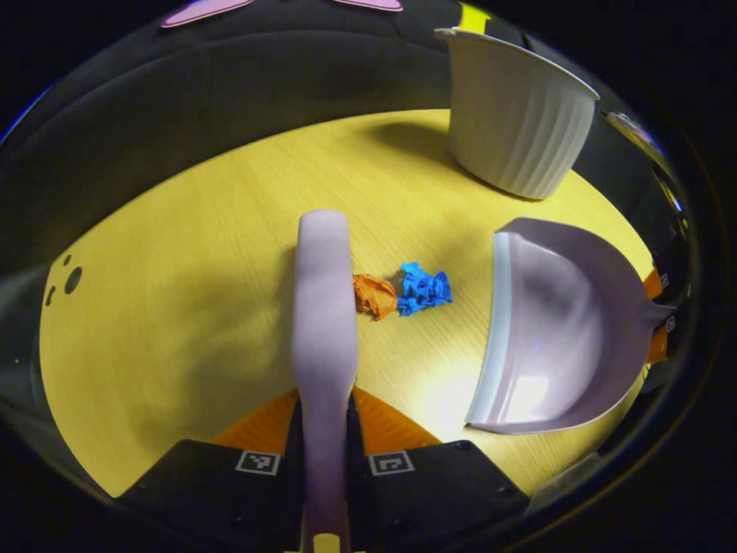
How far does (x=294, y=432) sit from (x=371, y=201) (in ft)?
0.726

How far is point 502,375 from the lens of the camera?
148 mm

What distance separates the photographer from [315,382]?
0.098 meters

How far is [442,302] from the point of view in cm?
17.7

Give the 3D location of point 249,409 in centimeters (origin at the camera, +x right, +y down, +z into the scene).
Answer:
(-7.4, 10.1, 12.5)

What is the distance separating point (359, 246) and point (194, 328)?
0.504 ft

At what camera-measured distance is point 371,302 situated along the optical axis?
0.163 meters

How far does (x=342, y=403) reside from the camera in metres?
0.099

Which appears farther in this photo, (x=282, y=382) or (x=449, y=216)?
(x=449, y=216)

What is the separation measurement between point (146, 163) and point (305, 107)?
256 mm

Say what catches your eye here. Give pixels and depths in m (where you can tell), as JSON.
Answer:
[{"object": "white ribbed garbage bin", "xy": [510, 124]}, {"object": "orange trash scrap", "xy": [375, 296], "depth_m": 0.165}, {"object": "small broom", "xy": [322, 308]}, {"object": "blue trash scrap", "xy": [424, 288], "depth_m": 0.170}, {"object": "yellow wooden desktop", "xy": [181, 308], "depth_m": 0.157}]

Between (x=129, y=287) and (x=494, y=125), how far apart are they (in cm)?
43.1

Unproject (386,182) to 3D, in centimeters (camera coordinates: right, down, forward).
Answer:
(2.3, -11.6, 25.0)

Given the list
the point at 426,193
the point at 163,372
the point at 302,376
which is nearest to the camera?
the point at 302,376

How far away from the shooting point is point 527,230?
0.693 ft

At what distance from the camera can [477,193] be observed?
253 millimetres

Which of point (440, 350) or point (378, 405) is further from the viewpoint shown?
point (440, 350)

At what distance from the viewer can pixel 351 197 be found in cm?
23.4
